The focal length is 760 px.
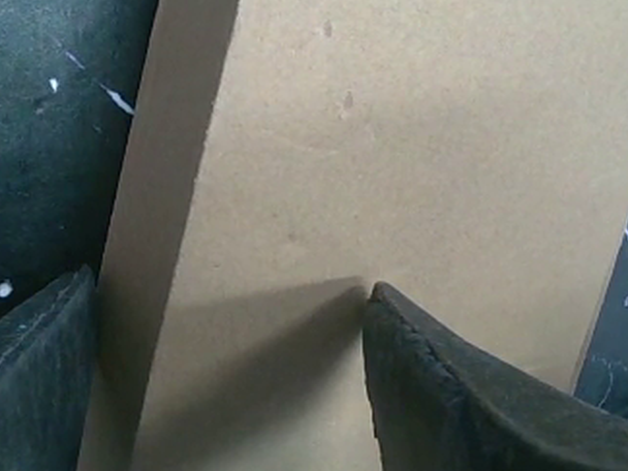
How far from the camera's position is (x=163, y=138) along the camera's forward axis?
0.130 m

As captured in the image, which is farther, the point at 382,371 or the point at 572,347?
the point at 572,347

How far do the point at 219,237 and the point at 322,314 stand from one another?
0.100 feet

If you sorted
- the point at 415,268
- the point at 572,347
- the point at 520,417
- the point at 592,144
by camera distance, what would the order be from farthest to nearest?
the point at 572,347, the point at 592,144, the point at 415,268, the point at 520,417

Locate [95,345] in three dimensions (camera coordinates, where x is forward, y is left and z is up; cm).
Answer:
(14.3, 4.2, -2.1)

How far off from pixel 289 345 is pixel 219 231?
30 mm

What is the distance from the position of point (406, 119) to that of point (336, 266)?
31 millimetres

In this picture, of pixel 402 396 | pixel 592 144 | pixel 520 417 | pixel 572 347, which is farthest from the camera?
pixel 572 347

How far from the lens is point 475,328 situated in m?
0.179

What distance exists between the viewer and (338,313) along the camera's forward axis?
0.493 feet

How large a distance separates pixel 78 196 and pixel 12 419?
0.057 metres

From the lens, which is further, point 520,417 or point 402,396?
point 402,396

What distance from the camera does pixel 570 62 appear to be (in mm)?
169

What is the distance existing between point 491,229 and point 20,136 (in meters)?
0.101

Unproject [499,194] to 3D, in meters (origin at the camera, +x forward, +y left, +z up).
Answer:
(0.169, -0.040, 0.009)

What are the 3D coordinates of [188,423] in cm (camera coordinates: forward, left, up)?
(13.6, 2.3, -3.4)

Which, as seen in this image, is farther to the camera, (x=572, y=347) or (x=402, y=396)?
(x=572, y=347)

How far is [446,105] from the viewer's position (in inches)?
5.89

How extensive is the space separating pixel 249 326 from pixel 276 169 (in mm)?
29

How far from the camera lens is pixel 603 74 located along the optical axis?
0.178 m

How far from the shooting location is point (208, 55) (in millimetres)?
121

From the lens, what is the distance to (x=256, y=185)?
0.422 ft

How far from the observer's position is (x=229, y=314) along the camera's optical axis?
134mm
